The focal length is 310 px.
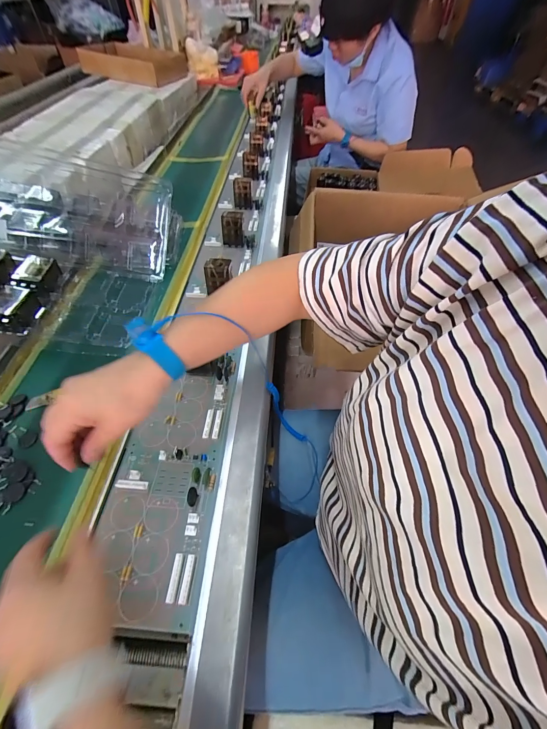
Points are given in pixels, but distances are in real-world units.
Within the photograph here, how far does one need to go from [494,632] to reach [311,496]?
378 millimetres

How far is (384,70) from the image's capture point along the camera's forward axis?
0.973 metres

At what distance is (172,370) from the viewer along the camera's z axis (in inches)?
11.17

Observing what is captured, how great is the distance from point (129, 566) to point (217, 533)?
0.091 m

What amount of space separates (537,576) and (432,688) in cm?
11.5

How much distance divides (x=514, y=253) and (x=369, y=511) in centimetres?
21.4

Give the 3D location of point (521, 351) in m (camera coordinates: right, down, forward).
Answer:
(0.150, -0.008, 0.185)

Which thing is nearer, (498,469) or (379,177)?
(498,469)

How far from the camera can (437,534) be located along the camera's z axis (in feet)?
0.627

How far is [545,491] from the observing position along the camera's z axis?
0.522 feet

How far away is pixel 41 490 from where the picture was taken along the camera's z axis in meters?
0.343

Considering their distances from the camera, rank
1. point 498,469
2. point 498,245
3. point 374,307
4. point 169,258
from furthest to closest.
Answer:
point 169,258 → point 374,307 → point 498,245 → point 498,469

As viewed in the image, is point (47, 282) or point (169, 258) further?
point (169, 258)

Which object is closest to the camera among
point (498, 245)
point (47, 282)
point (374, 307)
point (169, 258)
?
point (498, 245)

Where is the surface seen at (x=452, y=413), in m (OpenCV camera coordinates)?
(0.124, 0.034, 0.211)

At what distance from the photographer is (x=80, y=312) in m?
0.476

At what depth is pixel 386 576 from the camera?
0.218 metres

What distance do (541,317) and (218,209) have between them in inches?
28.08

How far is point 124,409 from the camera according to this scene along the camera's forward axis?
263 millimetres

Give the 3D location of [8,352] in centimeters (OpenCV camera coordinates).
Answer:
(-36.8, -1.7, 42.5)

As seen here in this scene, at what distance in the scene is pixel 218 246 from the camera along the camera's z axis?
642 mm

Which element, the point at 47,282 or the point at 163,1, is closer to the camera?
the point at 47,282

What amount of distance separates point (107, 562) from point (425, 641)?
28.9cm
